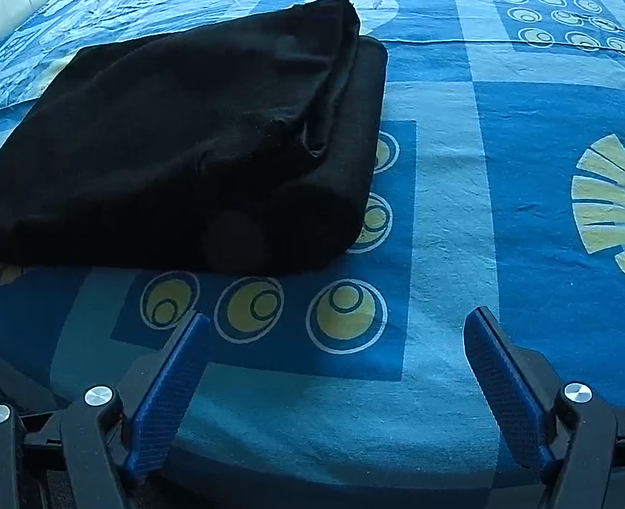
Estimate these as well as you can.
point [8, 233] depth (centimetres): 18.8
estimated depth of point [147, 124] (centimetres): 20.8
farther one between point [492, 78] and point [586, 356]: point [492, 78]
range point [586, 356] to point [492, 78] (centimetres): 20.0
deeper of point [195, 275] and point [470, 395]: point [195, 275]
